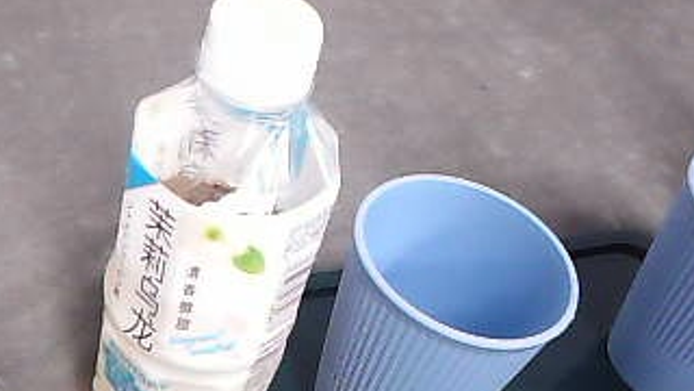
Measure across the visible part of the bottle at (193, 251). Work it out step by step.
Real size ≈ 5.7 cm
Edges: (118, 237), (308, 273)
Size in the image = sqrt((308 - 118)^2 + (273 - 237)^2) = 193 px
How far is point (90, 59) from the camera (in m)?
0.555
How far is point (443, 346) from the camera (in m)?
0.326
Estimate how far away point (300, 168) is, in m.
0.267
